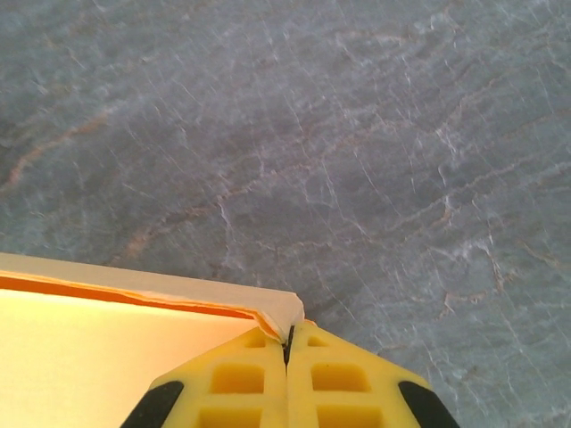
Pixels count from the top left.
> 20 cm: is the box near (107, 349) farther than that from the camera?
no
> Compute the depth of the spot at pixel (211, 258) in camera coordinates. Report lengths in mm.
roughly 217 mm
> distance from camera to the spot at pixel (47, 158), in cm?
roughly 25.1 cm
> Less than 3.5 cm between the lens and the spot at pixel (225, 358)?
no
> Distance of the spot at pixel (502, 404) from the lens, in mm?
roughly 179 mm
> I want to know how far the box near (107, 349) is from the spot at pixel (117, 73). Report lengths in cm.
roughly 22.3 cm
